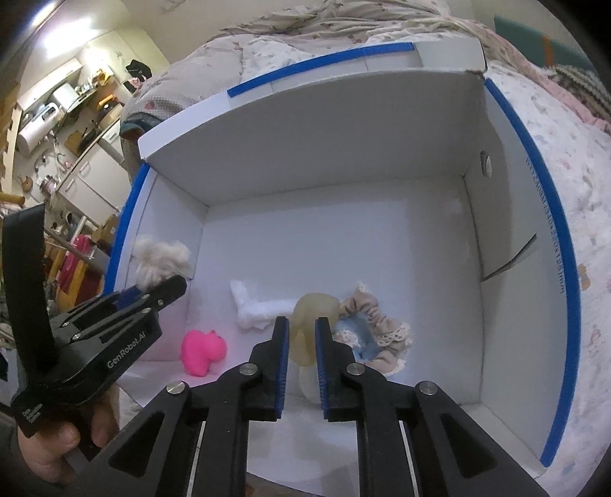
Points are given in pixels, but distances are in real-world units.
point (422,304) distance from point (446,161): 0.133 meters
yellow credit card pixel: not visible
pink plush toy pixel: (201,350)
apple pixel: no apple visible
